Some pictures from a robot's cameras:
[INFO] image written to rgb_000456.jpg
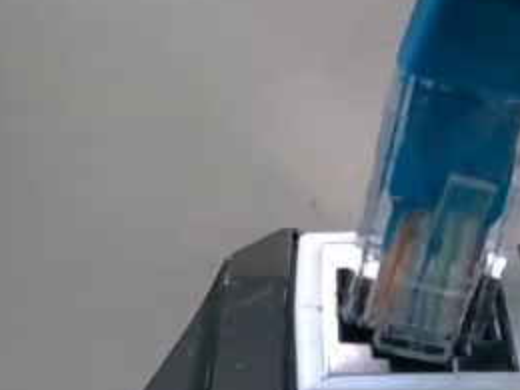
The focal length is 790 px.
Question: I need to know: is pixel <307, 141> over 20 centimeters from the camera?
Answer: no

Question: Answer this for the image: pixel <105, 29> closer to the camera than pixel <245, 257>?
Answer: no

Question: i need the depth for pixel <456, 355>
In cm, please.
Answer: 6.9

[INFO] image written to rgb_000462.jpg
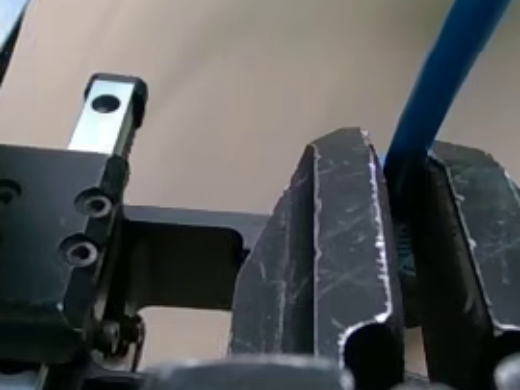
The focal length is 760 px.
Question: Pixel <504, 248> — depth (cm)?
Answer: 7.2

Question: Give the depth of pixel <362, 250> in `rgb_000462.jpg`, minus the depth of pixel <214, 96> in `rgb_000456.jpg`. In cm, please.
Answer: -5.2

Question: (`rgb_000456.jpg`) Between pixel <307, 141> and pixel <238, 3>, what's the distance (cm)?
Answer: 2.7

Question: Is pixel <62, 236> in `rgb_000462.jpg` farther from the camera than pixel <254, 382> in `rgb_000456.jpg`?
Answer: yes

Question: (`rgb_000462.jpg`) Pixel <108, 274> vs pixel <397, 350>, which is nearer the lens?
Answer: pixel <397, 350>

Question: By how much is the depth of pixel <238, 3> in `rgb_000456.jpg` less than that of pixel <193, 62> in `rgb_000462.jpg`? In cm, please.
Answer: 11.8

